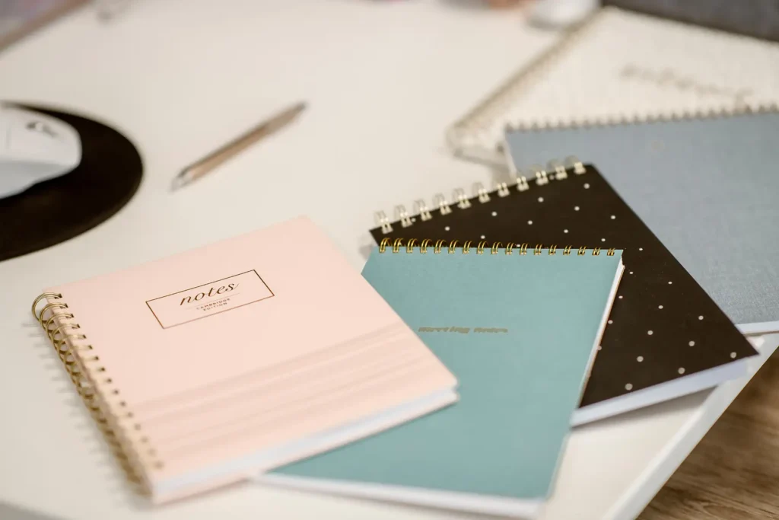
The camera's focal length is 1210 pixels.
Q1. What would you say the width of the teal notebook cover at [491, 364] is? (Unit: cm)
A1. Best guess: 13.1 cm.

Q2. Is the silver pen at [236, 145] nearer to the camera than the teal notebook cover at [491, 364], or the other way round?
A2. The teal notebook cover is closer to the camera.

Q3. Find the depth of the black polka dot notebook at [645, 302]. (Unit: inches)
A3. Somewhere near 25.4 in.

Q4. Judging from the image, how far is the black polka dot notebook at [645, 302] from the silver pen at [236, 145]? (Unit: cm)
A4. ~31.9 cm

